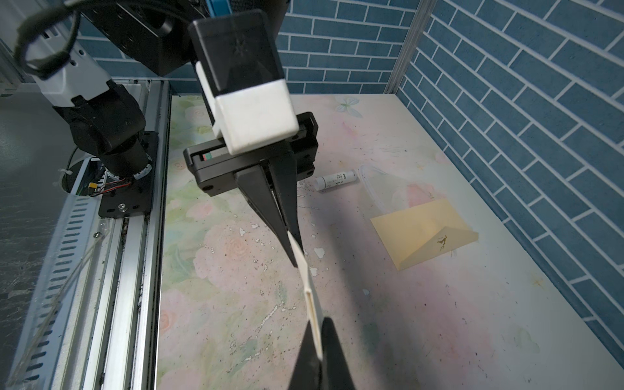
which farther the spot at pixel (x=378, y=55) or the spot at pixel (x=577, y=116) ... The spot at pixel (x=378, y=55).
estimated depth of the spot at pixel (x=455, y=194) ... 21.8 in.
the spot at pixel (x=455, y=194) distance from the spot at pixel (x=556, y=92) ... 9.9 in.
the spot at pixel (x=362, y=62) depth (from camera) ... 28.9 in.
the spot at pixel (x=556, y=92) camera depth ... 17.0 in.
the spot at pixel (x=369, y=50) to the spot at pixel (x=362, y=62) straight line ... 1.4 in.
